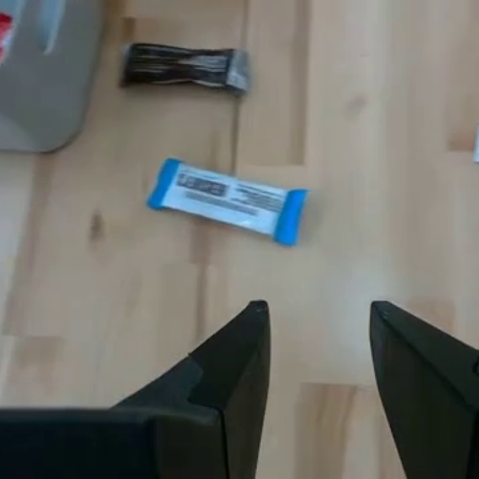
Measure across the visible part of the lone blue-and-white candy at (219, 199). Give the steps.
Actual span ≈ 9.1 cm
Edges: (154, 185), (300, 218)
Span in the image = √((300 - 154)² + (218 - 185)²) = 150 px
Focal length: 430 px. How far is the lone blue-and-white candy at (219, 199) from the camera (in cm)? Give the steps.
Distance from the camera = focal length · actual span / span in the image = 430 · 9.1 / 150 = 26.1 cm
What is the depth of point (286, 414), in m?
0.234
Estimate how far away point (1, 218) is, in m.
0.270
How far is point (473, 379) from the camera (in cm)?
6.6
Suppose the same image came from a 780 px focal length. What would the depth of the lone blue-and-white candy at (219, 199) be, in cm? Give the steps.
Distance from the camera = focal length · actual span / span in the image = 780 · 9.1 / 150 = 47.3 cm
